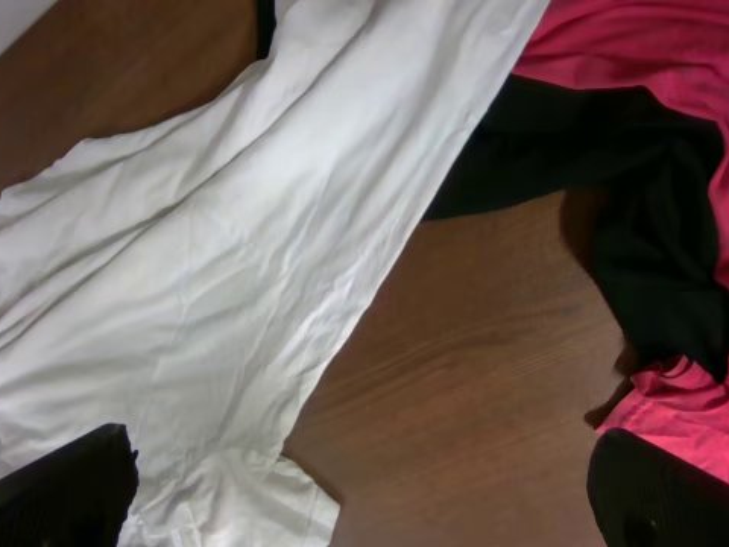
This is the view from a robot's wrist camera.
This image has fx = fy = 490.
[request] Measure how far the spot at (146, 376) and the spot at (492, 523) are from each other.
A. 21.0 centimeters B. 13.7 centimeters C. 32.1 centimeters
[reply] C
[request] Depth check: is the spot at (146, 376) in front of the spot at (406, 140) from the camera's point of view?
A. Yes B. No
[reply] B
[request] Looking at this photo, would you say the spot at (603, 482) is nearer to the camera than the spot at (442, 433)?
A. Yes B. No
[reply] A
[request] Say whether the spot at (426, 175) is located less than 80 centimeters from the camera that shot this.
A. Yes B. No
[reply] A
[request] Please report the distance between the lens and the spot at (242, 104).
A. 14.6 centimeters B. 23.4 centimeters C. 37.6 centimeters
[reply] C
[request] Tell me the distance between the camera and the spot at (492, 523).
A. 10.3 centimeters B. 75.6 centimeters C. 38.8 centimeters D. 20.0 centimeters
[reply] C
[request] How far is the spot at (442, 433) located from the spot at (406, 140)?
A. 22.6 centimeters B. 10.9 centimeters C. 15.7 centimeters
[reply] A
